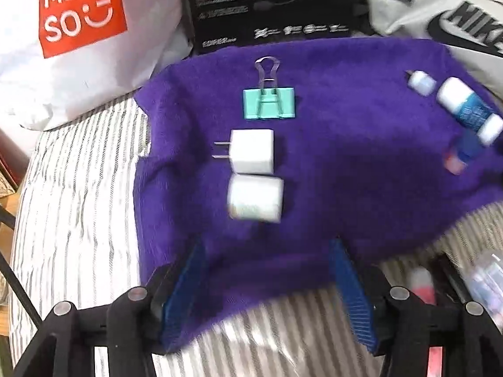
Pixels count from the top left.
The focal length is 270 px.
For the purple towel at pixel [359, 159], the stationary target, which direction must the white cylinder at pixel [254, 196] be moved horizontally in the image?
right
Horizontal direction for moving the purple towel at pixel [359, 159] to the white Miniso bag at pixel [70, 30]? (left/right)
left
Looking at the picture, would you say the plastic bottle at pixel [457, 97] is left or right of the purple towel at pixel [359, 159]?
right
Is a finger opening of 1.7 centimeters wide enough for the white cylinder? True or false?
False
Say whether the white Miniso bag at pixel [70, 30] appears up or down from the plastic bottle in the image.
up
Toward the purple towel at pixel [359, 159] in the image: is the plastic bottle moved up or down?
down
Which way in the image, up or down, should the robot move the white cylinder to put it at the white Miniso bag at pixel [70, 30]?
up
